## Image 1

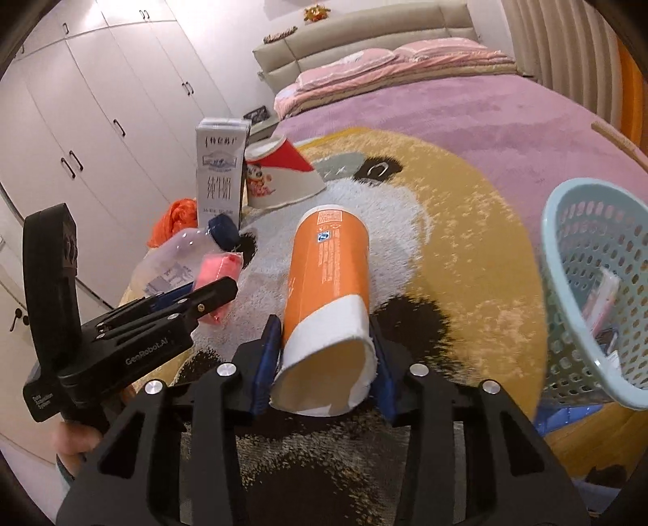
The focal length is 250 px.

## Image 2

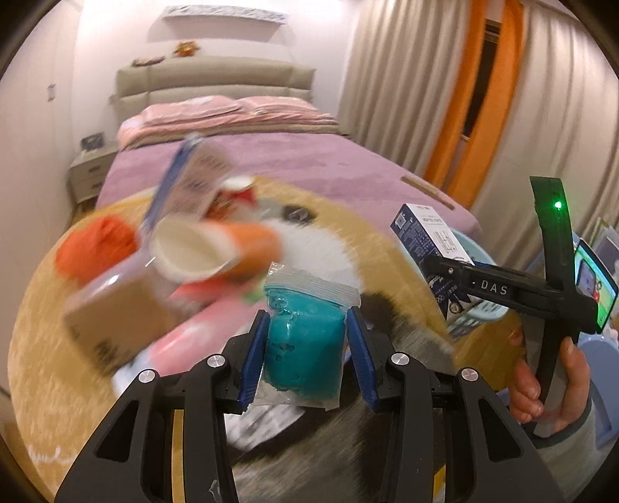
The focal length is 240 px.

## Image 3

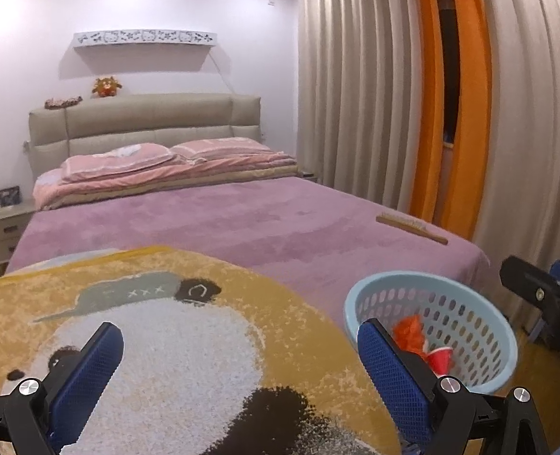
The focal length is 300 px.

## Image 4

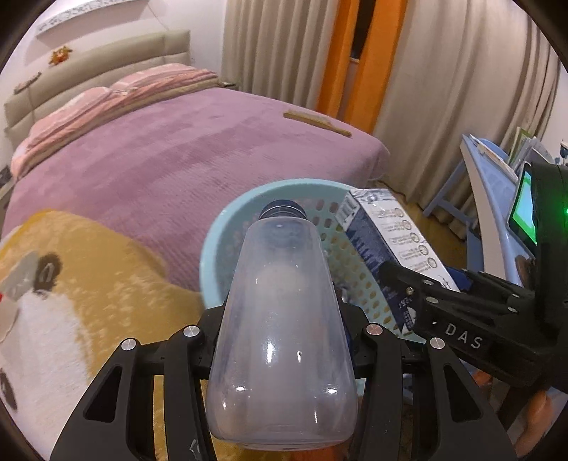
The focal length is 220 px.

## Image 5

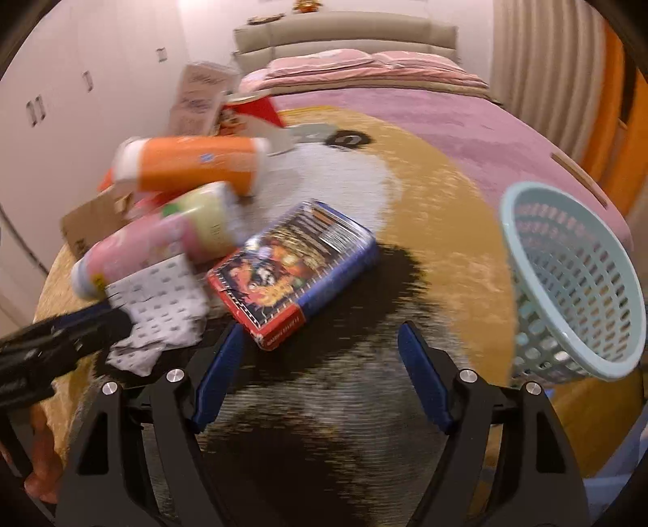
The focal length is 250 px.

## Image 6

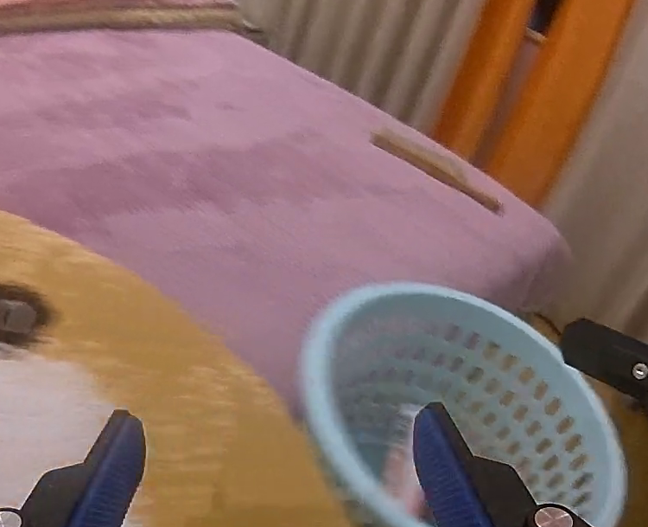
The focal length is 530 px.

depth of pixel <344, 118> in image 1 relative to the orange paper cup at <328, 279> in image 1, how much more 87.1 centimetres
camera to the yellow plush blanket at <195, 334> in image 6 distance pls 29.3 centimetres
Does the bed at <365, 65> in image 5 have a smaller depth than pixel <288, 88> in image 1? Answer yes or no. yes
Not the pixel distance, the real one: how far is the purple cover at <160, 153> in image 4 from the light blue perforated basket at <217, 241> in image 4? 62.5 centimetres
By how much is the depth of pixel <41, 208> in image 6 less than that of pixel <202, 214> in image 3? 55.1 centimetres
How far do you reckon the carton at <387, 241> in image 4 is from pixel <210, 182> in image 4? 49.1 centimetres
